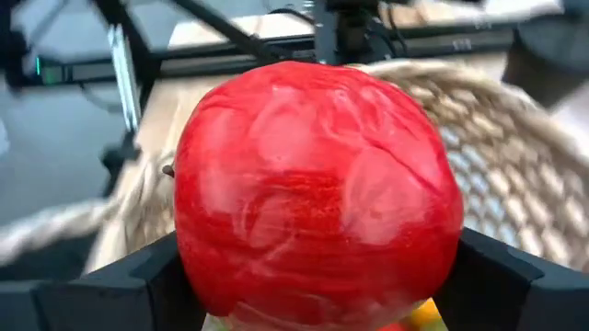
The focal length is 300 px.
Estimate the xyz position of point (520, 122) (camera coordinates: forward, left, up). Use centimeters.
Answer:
(16.1, -12.5, 2.4)

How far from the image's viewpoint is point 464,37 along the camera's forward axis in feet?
1.70

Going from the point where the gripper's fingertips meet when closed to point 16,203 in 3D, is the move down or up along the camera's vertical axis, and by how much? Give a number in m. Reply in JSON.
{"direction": "down", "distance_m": 0.034}

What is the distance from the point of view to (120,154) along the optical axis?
0.45 meters

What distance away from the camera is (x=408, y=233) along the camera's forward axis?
6.4 centimetres

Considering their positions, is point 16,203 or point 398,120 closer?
point 398,120

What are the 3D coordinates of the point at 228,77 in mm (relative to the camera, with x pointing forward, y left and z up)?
(527, 113, 159)

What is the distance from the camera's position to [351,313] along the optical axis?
0.209 ft

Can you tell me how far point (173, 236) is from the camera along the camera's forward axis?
79 millimetres

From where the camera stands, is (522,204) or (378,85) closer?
(378,85)

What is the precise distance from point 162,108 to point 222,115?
1.602ft

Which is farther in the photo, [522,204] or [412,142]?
[522,204]

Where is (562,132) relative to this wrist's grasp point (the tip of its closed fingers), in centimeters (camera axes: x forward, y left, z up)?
(3.5, -12.2, 3.5)

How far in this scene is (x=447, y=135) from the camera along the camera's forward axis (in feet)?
0.89

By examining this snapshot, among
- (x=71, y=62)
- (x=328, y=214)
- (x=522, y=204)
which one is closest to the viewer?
(x=328, y=214)

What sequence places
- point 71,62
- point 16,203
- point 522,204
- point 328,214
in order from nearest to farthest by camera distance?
point 328,214 < point 522,204 < point 16,203 < point 71,62

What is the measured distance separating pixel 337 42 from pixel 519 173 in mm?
346

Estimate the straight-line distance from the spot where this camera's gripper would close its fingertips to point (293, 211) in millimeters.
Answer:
51

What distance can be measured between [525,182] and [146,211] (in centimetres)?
26.5

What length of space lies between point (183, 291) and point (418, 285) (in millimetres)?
55

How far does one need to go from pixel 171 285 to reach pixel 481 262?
0.237 feet

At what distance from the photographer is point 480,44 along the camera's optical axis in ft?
1.65

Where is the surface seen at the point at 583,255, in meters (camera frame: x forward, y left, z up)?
(0.188, -0.185, -0.056)

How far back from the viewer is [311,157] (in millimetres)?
62

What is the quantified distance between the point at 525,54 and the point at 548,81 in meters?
0.04

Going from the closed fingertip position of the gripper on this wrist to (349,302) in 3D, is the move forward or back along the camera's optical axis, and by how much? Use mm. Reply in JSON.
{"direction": "back", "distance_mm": 47}

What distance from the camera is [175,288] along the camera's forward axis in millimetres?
68
